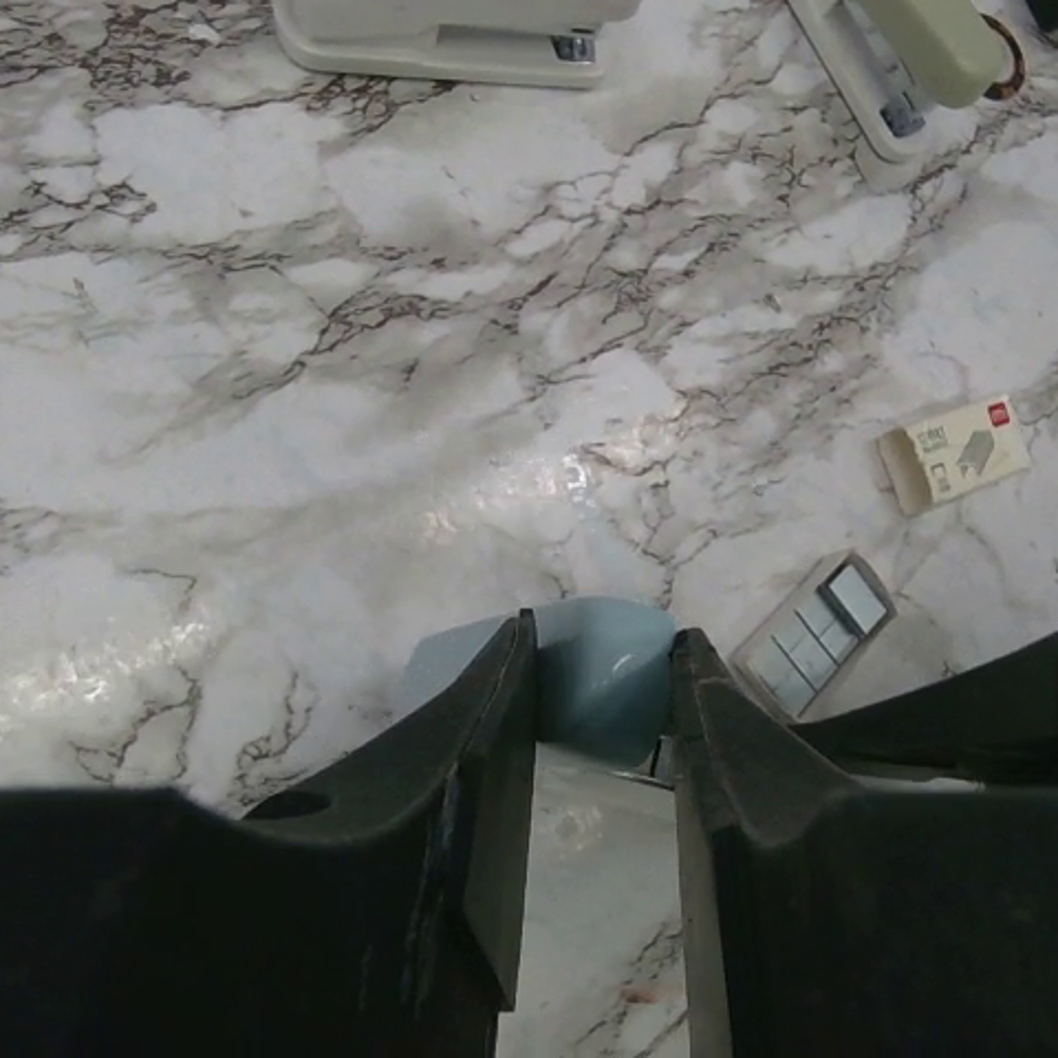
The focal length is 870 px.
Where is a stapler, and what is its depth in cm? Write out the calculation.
Location: (510, 42)
Edge pixels: (283, 44), (596, 44)
Size in the image = 596 - 283 = 313 px
Physical size: about 9.9 cm
Distance from the camera = focal length * physical size / size in the image = 870 * 9.9 / 313 = 27.5 cm
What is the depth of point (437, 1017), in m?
0.07
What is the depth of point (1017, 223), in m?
0.37
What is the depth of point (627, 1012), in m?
0.25
